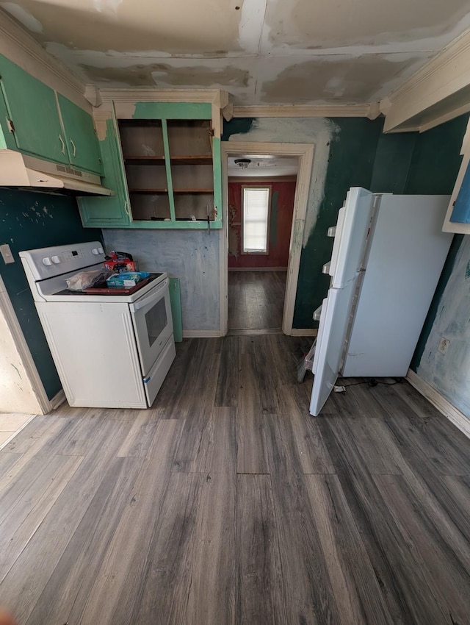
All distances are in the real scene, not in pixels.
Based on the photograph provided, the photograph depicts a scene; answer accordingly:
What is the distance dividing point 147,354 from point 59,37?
1972 mm

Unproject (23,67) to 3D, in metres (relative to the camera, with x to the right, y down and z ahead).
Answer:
(-1.21, -1.40, 1.31)

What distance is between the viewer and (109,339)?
5.27 ft

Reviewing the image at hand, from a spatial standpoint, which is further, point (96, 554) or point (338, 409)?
point (338, 409)

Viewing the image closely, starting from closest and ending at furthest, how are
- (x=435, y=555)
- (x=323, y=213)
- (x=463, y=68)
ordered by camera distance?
(x=435, y=555), (x=463, y=68), (x=323, y=213)

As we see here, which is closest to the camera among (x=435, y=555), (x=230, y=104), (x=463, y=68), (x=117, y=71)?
(x=435, y=555)

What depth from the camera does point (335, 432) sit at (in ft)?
5.35

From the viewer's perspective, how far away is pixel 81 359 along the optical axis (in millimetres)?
1687

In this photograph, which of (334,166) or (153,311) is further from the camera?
(334,166)

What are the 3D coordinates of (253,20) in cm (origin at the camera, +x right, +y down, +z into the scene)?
(10, -150, 118)

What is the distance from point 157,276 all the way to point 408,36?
7.25 feet

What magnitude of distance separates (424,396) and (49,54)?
3.66 metres

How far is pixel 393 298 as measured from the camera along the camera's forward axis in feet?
6.08

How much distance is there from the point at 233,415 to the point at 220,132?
238cm

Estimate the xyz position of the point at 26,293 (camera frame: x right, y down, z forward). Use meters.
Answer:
(-1.43, -0.13, 1.57)

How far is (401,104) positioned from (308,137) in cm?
73

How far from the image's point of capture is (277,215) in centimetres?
569

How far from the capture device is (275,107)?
83.5 inches

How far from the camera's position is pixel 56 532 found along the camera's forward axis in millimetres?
1108

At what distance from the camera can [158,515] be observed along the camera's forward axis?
1.17 metres

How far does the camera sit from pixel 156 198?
237 centimetres

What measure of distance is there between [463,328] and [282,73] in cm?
224
